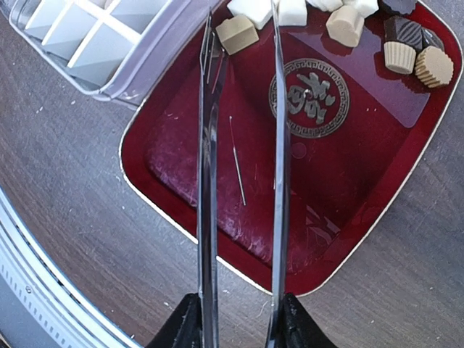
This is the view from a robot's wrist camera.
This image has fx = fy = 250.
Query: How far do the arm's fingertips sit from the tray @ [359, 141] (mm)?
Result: 126 mm.
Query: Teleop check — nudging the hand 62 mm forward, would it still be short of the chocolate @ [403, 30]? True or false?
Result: True.
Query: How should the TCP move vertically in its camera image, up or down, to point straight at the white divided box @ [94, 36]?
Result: Up.
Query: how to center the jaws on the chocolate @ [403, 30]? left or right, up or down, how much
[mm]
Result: 114 mm right and 127 mm up.
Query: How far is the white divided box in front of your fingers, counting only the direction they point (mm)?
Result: 83 mm.
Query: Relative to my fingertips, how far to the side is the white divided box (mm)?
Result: 91 mm left.
